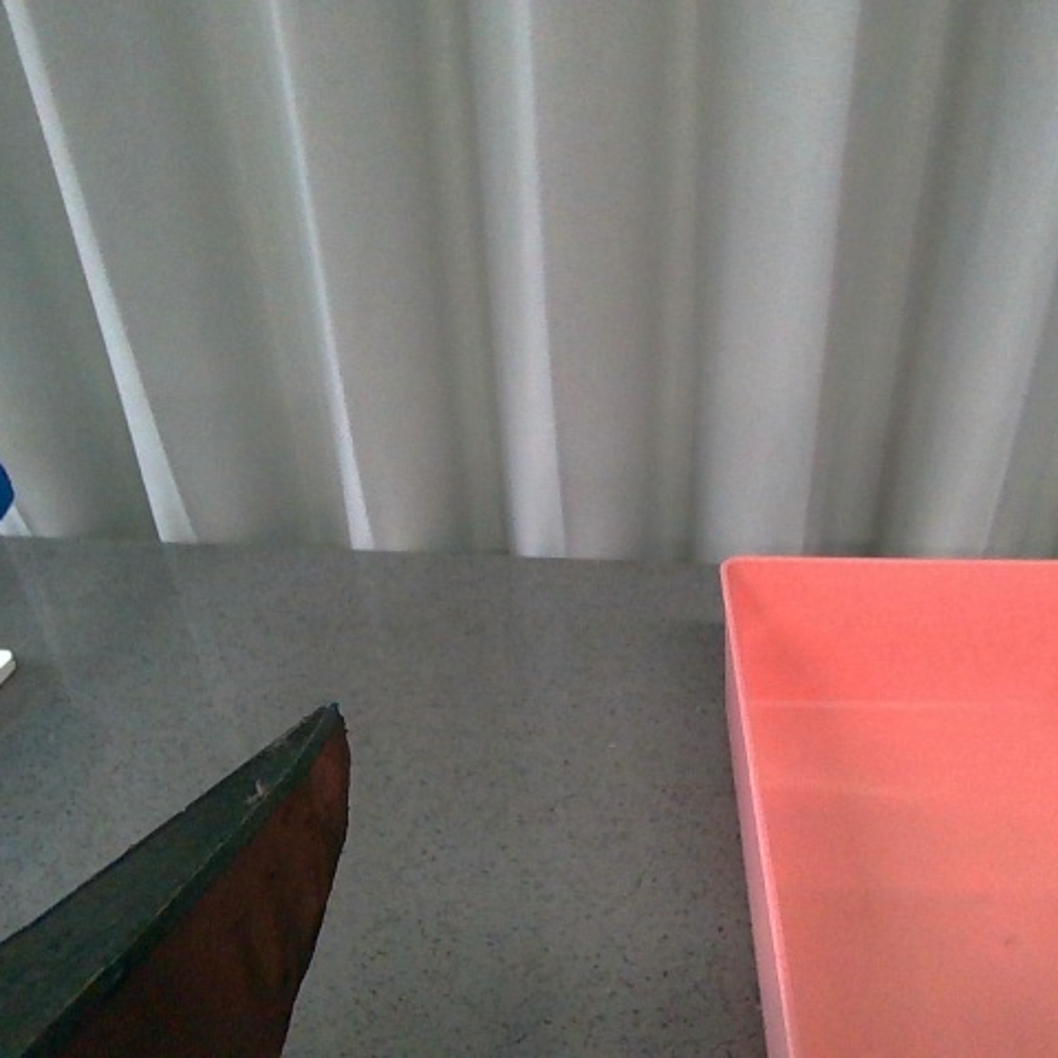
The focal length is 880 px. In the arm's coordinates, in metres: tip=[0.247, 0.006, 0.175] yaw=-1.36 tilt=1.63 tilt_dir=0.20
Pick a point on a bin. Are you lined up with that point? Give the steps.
Bin: pixel (955, 774)
Going straight down, the gripper lands: below the image
Offset right in the image ≈ 0.173 m
Offset up in the image ≈ 0.302 m
Image right, in the arm's axes = (cos(yaw), sin(yaw)) = (cos(-1.36), sin(-1.36)) = (0.209, -0.978)
Image up, in the arm's axes = (-sin(yaw), cos(yaw)) = (0.978, 0.209)
Move = offset right · image right + offset up · image up = 0.173 · (0.209, -0.978) + 0.302 · (0.978, 0.209) = (0.332, -0.106) m
New position = tip + move = (0.247, 0.006) + (0.332, -0.106) = (0.579, -0.100) m
Length of the move = √(0.332² + (-0.106)²) = 0.349 m
Lined up (within 0.02 m)? 0.349 ≥ 0.02, so no
